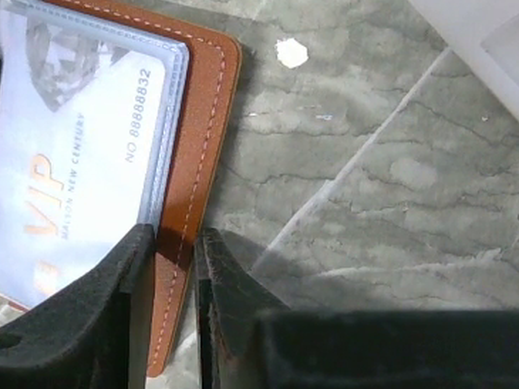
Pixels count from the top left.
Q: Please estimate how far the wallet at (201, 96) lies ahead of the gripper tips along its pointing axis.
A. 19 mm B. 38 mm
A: A
